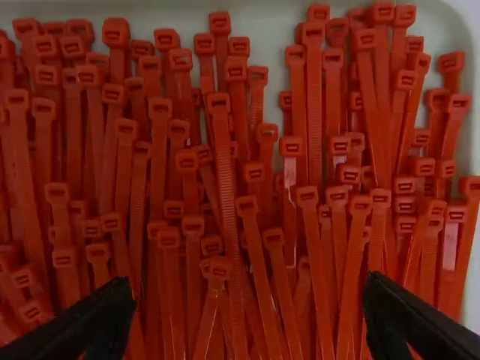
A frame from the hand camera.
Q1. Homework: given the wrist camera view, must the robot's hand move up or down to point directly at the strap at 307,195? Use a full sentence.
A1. To point right at the strap at 307,195, the image-frame shift for the gripper is up.

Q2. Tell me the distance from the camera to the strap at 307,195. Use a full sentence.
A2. The distance from the camera to the strap at 307,195 comes out to 5.0 in.

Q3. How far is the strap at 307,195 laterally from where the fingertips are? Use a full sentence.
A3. Compared with the fingertips, the strap at 307,195 sits off to the side by 1.0 in to the right.

